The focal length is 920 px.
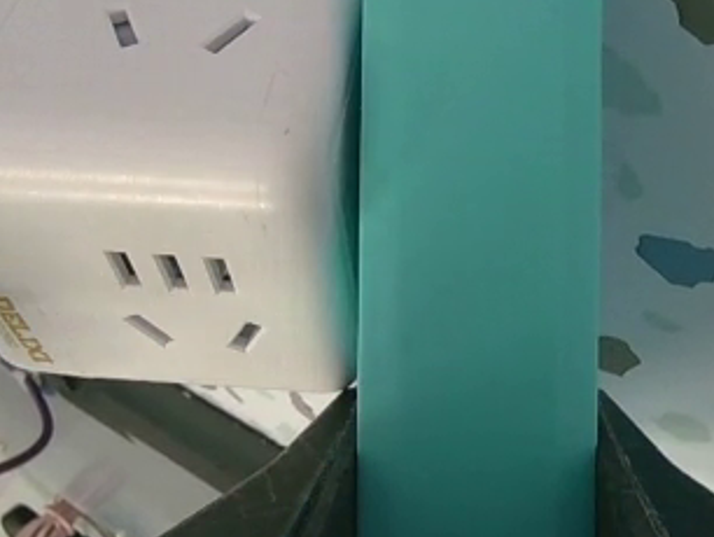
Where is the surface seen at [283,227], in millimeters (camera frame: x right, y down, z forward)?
(-8, -5, 109)

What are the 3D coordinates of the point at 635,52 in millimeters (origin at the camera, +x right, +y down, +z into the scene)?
(43, -33, 138)

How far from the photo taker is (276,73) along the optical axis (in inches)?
4.37

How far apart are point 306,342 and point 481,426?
2.9 centimetres

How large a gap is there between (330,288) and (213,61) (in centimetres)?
3.1

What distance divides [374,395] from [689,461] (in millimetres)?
128

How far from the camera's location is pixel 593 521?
0.11 metres

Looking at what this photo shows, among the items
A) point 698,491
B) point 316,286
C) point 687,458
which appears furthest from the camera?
point 687,458

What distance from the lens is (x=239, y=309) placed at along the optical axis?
0.12 meters

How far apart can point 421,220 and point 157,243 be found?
0.104 feet

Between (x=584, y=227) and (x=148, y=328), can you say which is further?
(x=148, y=328)

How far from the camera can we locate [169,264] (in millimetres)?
120

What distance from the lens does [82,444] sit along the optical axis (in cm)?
71.9

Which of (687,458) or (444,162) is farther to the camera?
(687,458)

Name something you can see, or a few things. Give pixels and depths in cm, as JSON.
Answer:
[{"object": "cube", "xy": [117, 138], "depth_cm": 10.8}, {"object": "teal socket strip", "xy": [479, 302], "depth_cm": 11.1}]

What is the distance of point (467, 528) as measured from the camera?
0.364ft

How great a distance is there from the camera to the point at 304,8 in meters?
0.12

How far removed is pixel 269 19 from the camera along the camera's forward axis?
11.6 cm
